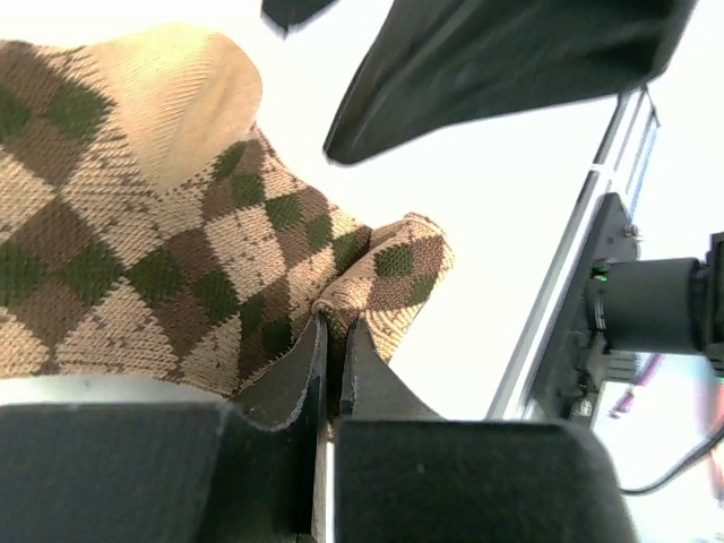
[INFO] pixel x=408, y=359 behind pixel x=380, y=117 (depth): 0.096 metres
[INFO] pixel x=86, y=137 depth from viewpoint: 0.105 metres
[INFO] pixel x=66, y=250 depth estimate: 0.102 metres
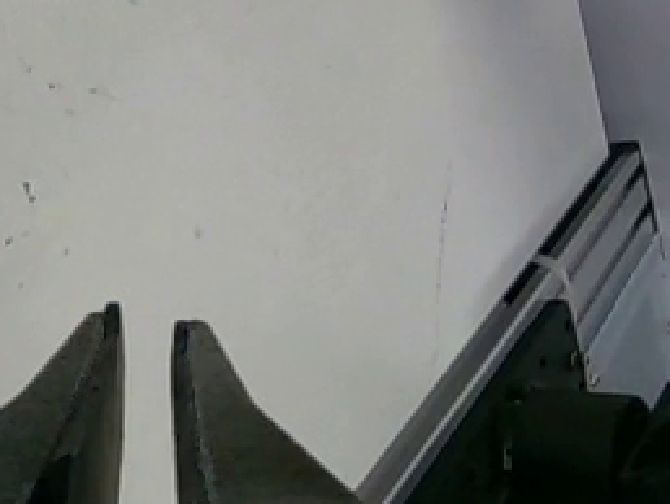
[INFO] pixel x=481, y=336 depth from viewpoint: 0.535 metres
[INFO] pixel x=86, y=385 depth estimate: 0.111 metres
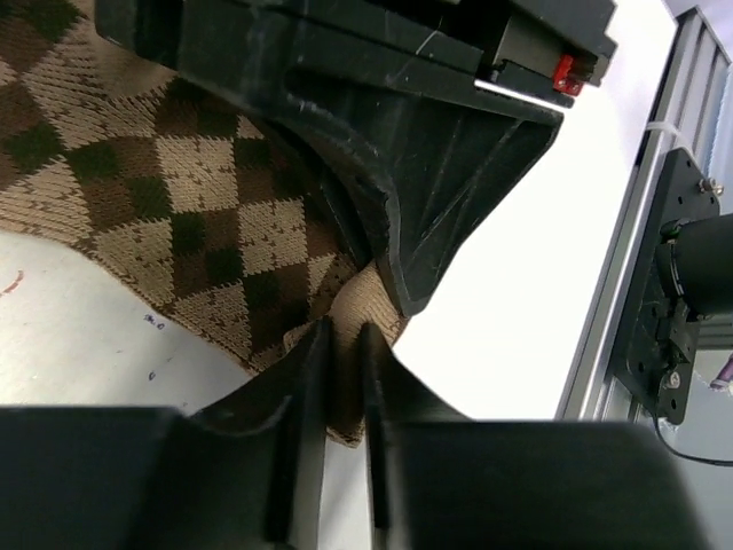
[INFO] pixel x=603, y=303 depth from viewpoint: 0.266 metres
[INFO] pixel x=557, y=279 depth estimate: 0.249 metres
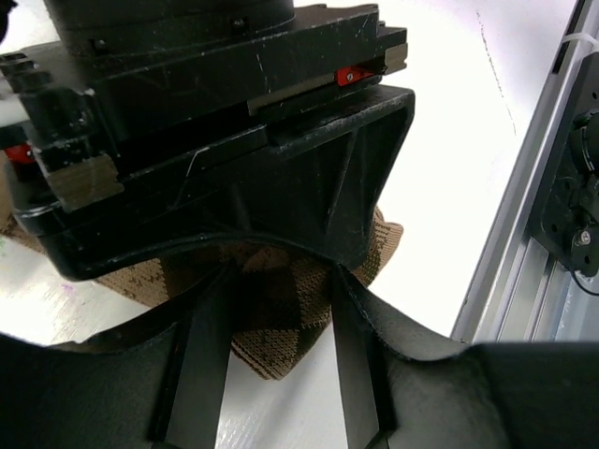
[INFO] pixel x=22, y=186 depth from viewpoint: 0.065 metres
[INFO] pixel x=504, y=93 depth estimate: 0.279 metres
